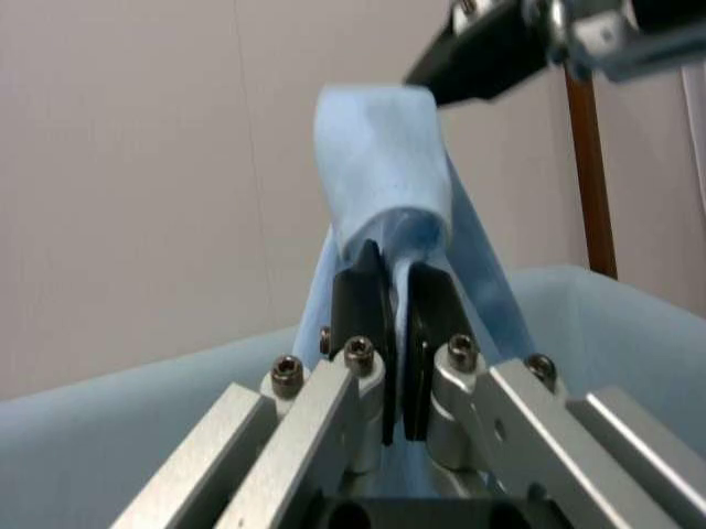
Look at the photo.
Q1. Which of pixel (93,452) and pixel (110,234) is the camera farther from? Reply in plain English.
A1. Pixel (110,234) is the more distant one.

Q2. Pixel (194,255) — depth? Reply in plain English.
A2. 25.6 in or so.

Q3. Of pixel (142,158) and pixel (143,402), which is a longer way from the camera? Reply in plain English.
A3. It's pixel (142,158).

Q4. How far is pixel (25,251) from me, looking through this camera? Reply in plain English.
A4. Close to 22.9 in.

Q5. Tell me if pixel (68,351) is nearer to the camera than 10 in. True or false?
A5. false

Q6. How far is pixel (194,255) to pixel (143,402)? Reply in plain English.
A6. Straight line: 8.4 in.

